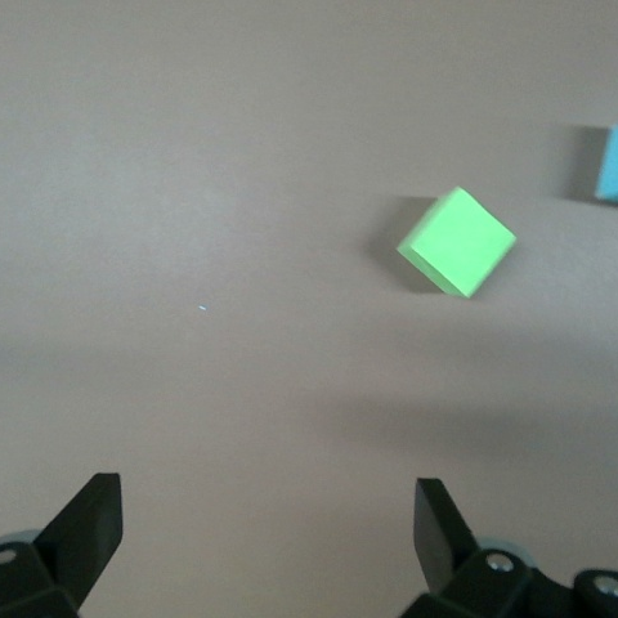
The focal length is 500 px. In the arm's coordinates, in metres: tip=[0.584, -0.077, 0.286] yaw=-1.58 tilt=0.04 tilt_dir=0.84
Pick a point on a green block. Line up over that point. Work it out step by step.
Green block: at (457, 243)
Spot straight below the gripper: (300, 363)
Error right in the picture ≈ 0.125 m
Error up in the picture ≈ 0.101 m
Picture right, in the arm's axes = (cos(yaw), sin(yaw)) = (cos(-1.58), sin(-1.58)) = (-0.009, -1.000)
Picture up, in the arm's axes = (-sin(yaw), cos(yaw)) = (1.000, -0.009)
Move = error right × picture right + error up × picture up = 0.125 × (-0.009, -1.000) + 0.101 × (1.000, -0.009) = (0.100, -0.126) m
Goal = tip + move = (0.584, -0.077) + (0.100, -0.126) = (0.684, -0.203) m
Distance to move = √(0.100² + (-0.126)²) = 0.161 m
Lined up before moving (within 0.02 m)? 0.161 ≥ 0.02, so no
